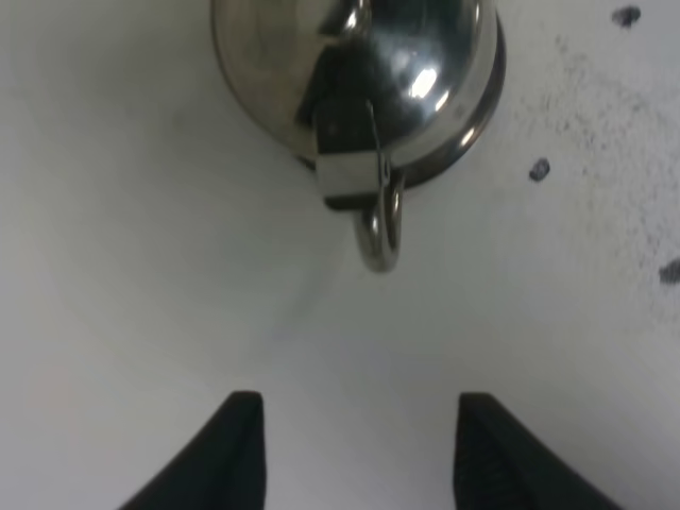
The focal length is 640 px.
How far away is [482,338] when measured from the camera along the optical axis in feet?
0.88

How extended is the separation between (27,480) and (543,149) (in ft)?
0.94

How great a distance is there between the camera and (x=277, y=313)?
11.18 inches

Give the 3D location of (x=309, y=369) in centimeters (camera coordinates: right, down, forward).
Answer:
(-1.6, 4.8, 28.4)

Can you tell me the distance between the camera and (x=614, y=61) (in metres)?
0.25

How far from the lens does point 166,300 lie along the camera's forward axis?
0.29m

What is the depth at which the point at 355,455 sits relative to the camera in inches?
11.22

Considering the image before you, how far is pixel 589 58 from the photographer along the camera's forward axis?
0.25 meters

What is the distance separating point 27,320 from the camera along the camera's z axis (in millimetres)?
307

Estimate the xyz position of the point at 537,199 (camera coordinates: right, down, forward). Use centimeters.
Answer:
(7.6, -2.4, 25.7)

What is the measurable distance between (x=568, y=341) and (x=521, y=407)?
0.111 ft

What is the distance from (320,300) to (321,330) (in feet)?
0.04

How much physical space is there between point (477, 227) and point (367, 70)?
4.50 inches

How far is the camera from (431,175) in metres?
0.26

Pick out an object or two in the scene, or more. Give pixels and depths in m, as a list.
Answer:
- teapot [355,75]: 0.166 m
